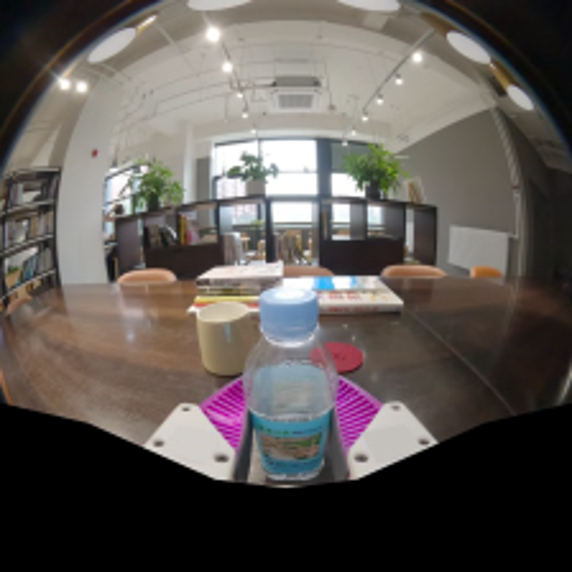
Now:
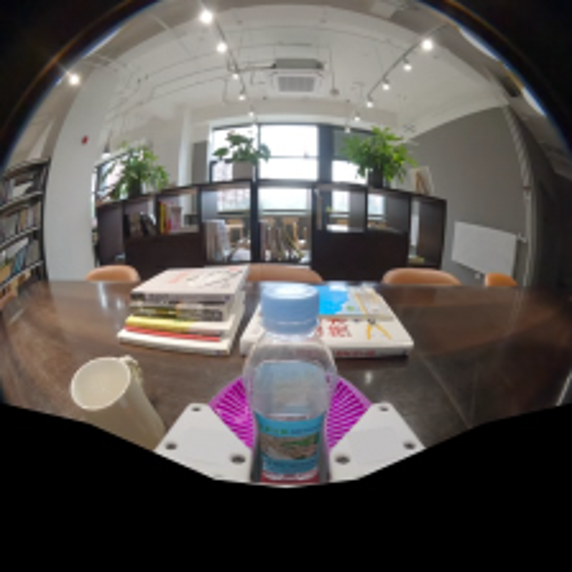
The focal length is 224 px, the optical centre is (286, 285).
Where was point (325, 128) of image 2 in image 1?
[323, 142]
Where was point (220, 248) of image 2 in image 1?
[238, 258]
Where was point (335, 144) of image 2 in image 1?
[333, 157]
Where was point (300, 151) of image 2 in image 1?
[300, 166]
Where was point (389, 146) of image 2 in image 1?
[384, 162]
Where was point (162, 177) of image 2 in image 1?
[178, 192]
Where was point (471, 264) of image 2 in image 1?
[465, 264]
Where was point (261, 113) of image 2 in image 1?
[262, 129]
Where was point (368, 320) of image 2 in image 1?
[372, 292]
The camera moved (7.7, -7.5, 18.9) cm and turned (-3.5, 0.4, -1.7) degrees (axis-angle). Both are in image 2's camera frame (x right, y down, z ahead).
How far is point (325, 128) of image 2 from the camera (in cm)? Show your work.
Same point in image 1: (323, 142)
Lens distortion: too large to triangulate
Depth ≈ 497.6 cm
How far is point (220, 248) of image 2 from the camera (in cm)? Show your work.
Same point in image 1: (238, 258)
Lens distortion: small
Corrected for the turn = (238, 258) rotated by (3.5, -0.4, 1.7) degrees = (237, 242)
Disparity in x = 237 - 220 = 17 px
Pixels from centre = 237 - 286 = -49 px
Depth = (focal length × move right - pixels from centre × move ahead) / disparity = (224 × 7.7 - (-49) × 18.9) / 17 = (1724.8 - (-926.1)) / 17 = 2650.9 / 17 = 155.9 cm
